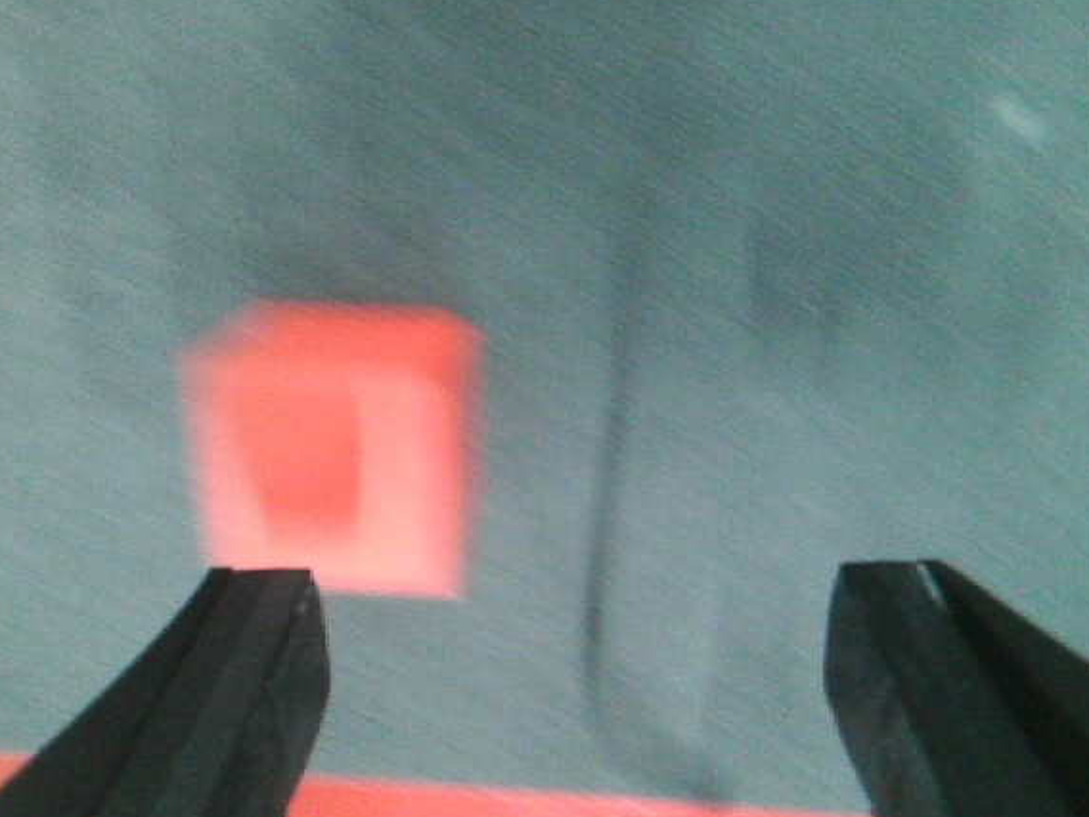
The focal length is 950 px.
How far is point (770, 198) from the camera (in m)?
0.151
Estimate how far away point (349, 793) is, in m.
0.194
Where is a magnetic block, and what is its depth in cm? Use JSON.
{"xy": [332, 416], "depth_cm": 15.6}
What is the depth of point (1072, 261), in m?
0.151
